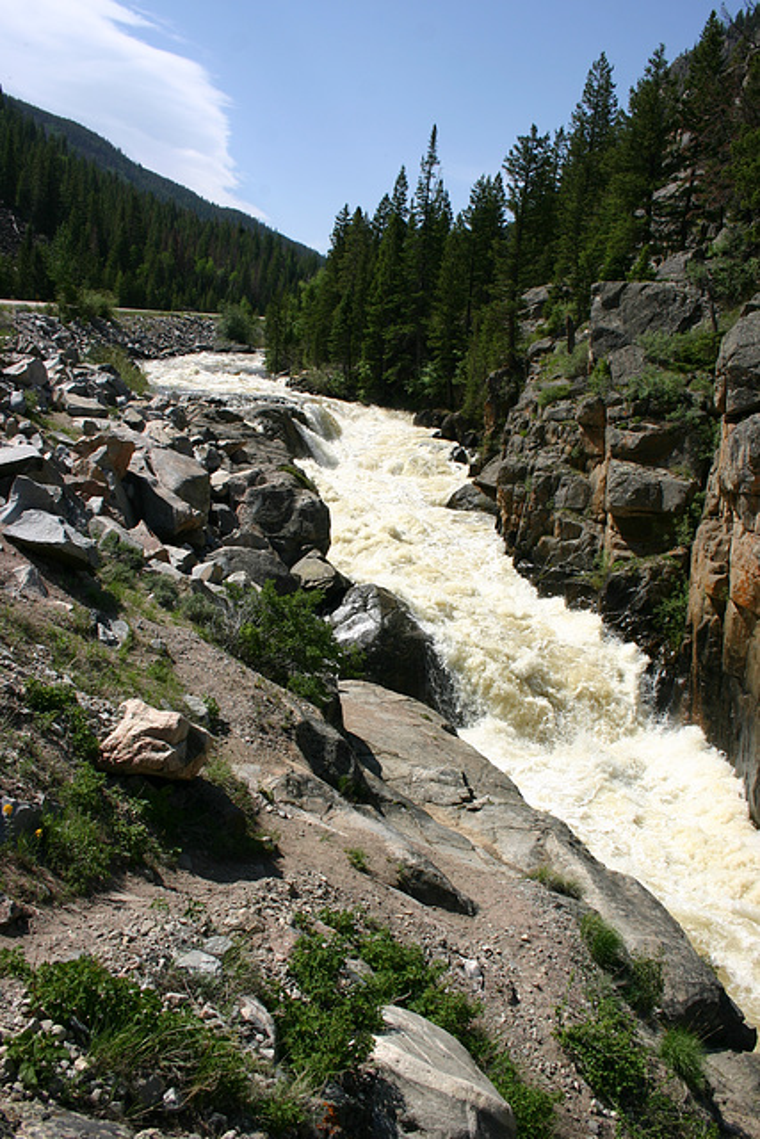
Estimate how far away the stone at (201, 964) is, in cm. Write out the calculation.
Opposite edges: (174, 961), (221, 964)
Real size ≈ 28.5 cm
Size in pixels = sqrt((221 - 174)^2 + (964 - 961)^2) = 47 px
Focal length ≈ 690 px
Distance = focal length * real size / size in pixels = 690 * 28.5 / 47 = 418.4 cm
